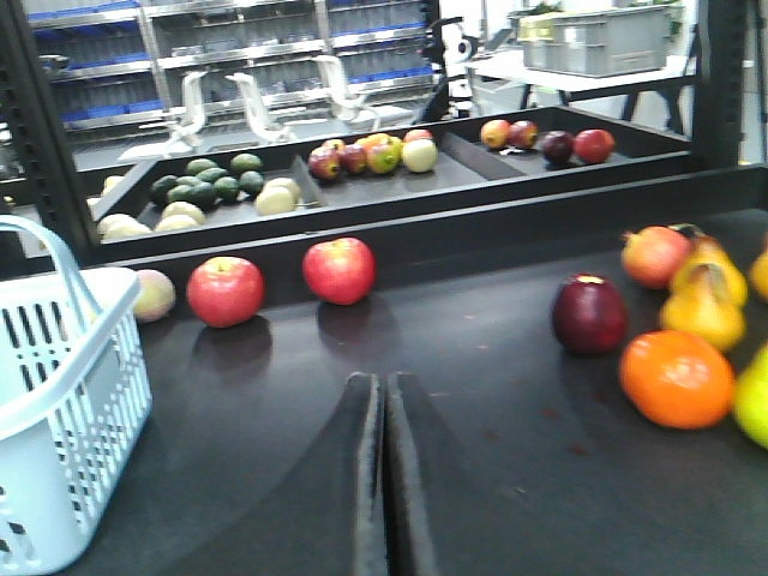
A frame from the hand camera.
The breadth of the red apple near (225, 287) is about 100 millimeters.
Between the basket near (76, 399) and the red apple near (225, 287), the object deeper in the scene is the red apple.
